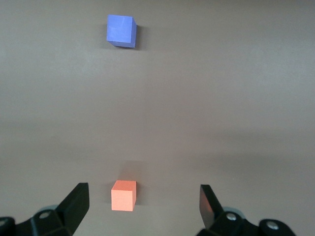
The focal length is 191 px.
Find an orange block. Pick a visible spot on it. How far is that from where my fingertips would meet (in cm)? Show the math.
Where the fingertips would meet: pixel (146, 188), depth: about 16.4 cm
Orange block: pixel (123, 196), depth: about 53.1 cm
Forward = object depth - fingertip depth = 53.1 - 16.4 = 36.7 cm
Right of the fingertips: about -8.7 cm
Down from the fingertips: about 15.7 cm
Total distance = sqrt(forward^2 + right^2 + down^2) = sqrt(36.7^2 + (-8.7)^2 + 15.7^2) = 40.9 cm
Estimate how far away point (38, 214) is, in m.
0.10
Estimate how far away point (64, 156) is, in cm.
57.9
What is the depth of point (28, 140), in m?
0.57
